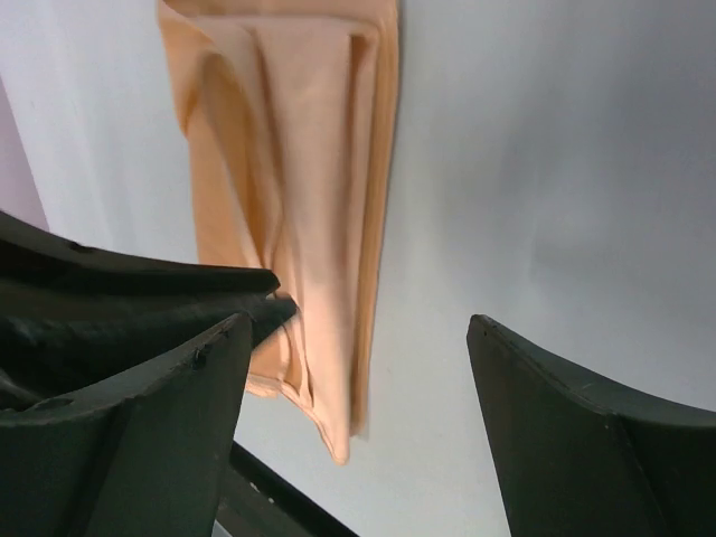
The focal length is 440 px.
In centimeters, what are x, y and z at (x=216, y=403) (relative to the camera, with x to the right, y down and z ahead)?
(-3.8, 3.7, 11.4)

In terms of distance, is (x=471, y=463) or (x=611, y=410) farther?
(x=471, y=463)

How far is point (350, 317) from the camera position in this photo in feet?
0.802

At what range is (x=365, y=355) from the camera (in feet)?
0.834

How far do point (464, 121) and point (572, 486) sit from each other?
0.488 feet

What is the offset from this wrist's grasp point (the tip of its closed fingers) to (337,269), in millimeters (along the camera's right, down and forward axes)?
(-12, -13, 81)

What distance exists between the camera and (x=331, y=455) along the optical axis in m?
0.314

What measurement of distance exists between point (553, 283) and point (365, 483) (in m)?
0.208

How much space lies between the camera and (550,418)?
8.4 cm

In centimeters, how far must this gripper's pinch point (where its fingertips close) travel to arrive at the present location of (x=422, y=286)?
8.3

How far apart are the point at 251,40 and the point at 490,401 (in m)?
0.183

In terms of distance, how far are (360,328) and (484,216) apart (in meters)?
0.097

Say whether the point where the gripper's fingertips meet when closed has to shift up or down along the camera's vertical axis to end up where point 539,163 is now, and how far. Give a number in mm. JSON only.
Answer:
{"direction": "up", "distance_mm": 55}

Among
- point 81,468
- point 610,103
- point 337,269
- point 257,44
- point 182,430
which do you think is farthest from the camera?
point 337,269

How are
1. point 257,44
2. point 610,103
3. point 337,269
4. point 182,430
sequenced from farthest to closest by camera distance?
point 337,269, point 257,44, point 610,103, point 182,430

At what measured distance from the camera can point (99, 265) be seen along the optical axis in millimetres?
161

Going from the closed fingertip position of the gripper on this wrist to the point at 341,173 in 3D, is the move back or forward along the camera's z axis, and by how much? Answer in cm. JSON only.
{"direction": "forward", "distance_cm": 5.4}

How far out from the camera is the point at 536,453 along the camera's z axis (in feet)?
0.298

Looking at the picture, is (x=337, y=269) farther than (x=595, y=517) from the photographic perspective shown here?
Yes

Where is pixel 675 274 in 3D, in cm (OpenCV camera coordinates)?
(11.1, 0.5, 15.2)

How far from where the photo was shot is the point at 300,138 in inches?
8.12

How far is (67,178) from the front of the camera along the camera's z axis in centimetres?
51.9

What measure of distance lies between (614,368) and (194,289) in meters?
0.174

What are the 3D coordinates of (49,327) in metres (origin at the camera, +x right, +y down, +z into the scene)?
(-0.094, 0.020, 0.129)

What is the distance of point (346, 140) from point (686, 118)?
125 mm

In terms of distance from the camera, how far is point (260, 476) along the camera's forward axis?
1.357ft

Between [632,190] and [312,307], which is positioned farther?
[312,307]
